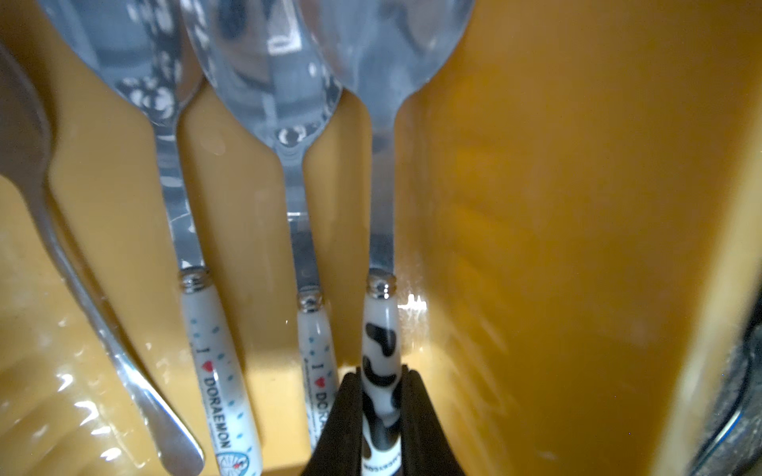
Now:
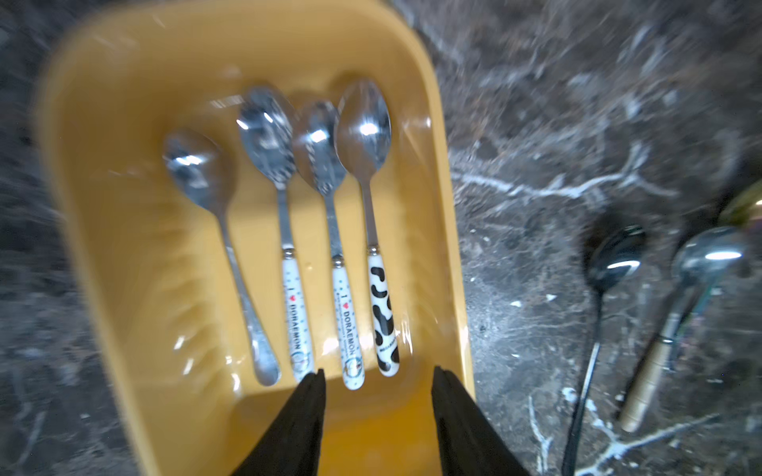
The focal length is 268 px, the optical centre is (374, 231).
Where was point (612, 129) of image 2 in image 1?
out of view
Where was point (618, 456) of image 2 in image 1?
out of view
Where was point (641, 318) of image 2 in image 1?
out of view
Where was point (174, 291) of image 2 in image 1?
out of view
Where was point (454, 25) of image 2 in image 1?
out of view
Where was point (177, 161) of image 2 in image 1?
out of view
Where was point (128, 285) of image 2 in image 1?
out of view
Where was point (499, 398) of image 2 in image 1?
out of view
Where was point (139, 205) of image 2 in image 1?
out of view
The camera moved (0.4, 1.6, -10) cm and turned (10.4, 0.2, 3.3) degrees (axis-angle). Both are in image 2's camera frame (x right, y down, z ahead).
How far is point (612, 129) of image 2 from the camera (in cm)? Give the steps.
Same point in image 1: out of view, so can't triangulate
Estimated depth ≈ 19.8 cm
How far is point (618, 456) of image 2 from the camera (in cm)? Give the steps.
Same point in image 1: out of view, so can't triangulate
Estimated depth ≈ 23.5 cm
